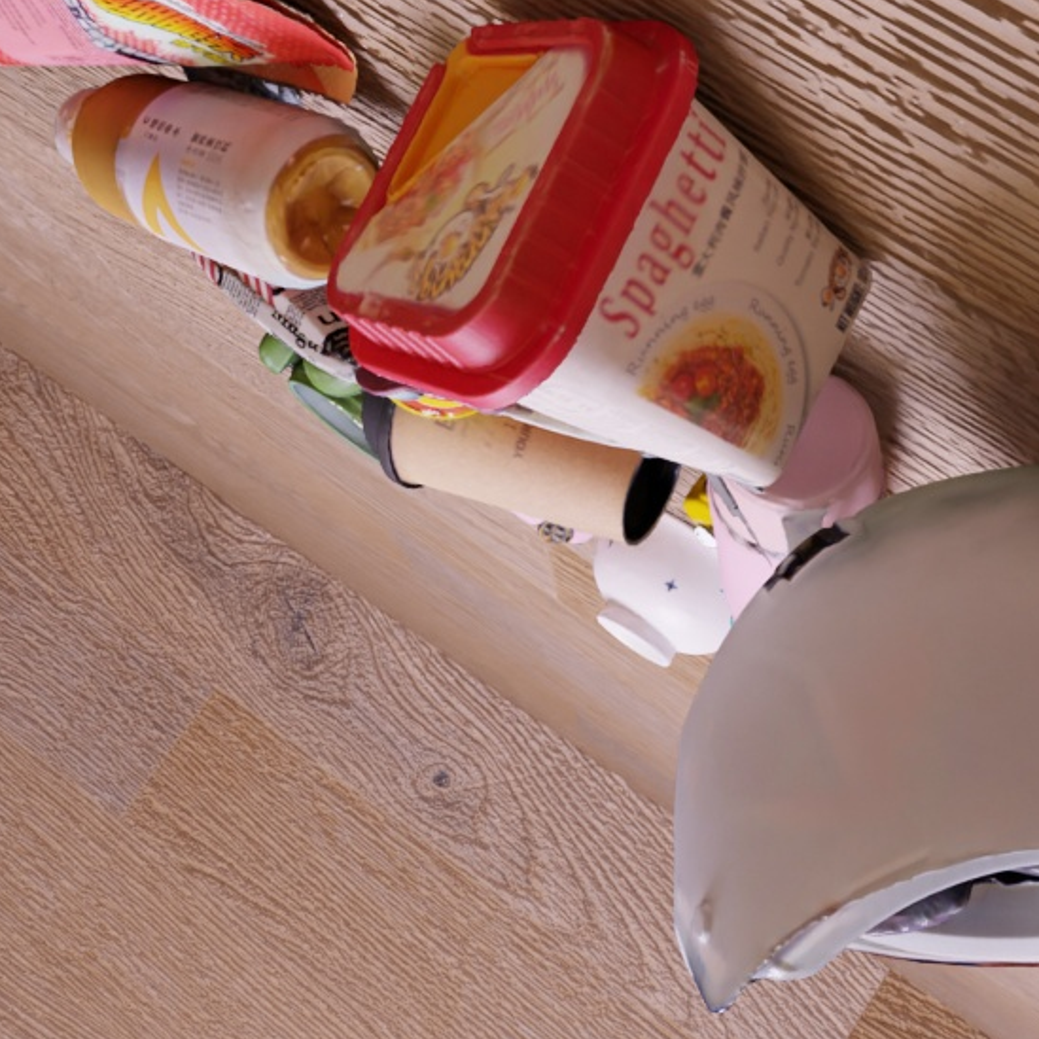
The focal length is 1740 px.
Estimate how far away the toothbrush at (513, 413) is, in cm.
64.3
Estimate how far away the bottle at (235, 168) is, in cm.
71.5
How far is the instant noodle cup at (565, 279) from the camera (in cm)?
51.5
